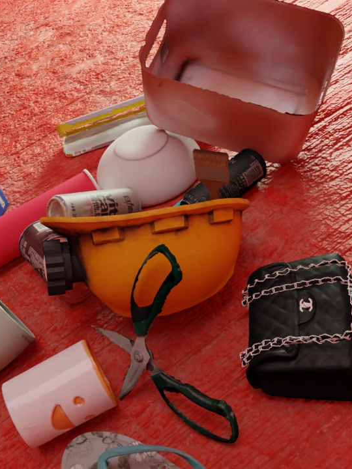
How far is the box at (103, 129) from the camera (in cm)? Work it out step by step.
Opposite edges: (62, 142), (146, 113)
Real size ≈ 16.0 cm
Size in pixels = sqrt((146 - 62)^2 + (142 - 113)^2) = 89 px
Focal length ≈ 600 px
Distance from the camera = focal length * real size / size in pixels = 600 * 16.0 / 89 = 107.9 cm
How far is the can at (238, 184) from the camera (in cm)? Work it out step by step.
Opposite edges: (177, 205), (252, 150)
Real size ≈ 13.4 cm
Size in pixels = sqrt((252 - 177)^2 + (205 - 150)^2) = 93 px
Distance from the camera = focal length * real size / size in pixels = 600 * 13.4 / 93 = 86.5 cm
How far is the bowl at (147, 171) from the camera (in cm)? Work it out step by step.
Opposite edges: (96, 168), (194, 168)
Real size ≈ 15.7 cm
Size in pixels = 194 - 96 = 98 px
Distance from the camera = focal length * real size / size in pixels = 600 * 15.7 / 98 = 96.1 cm
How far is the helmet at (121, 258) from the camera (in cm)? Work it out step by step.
Opposite edges: (41, 223), (248, 200)
Real size ≈ 25.2 cm
Size in pixels = sqrt((248 - 41)^2 + (223 - 200)^2) = 208 px
Distance from the camera = focal length * real size / size in pixels = 600 * 25.2 / 208 = 72.7 cm
